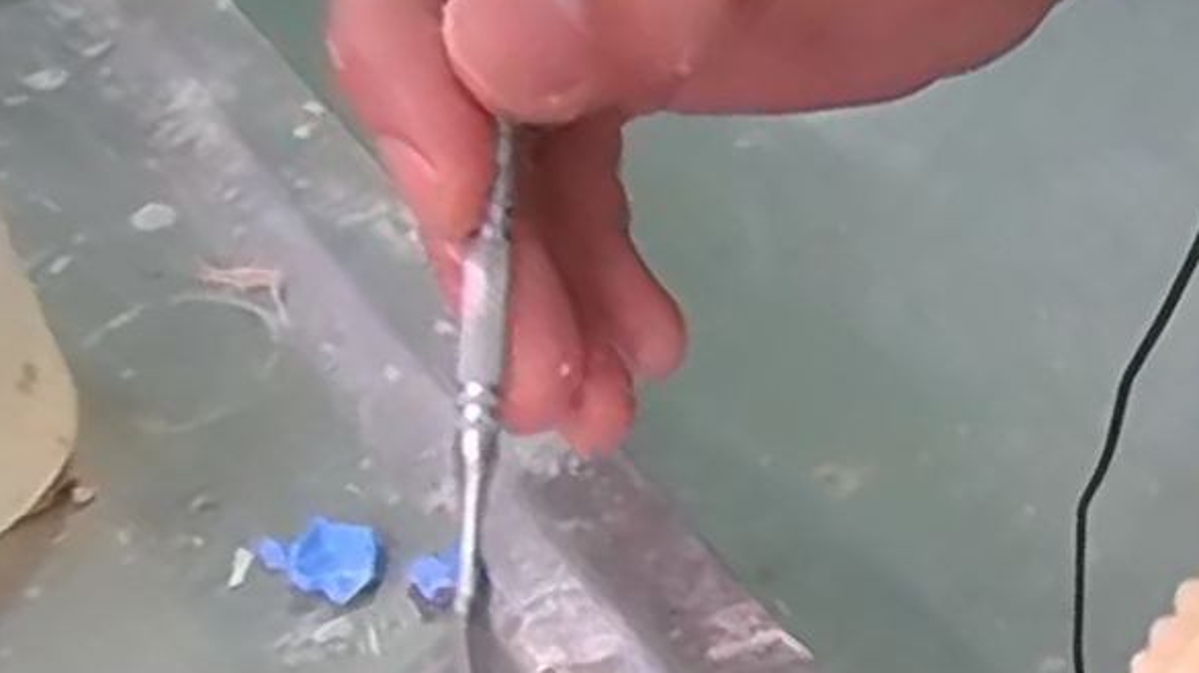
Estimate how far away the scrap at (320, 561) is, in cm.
21.9
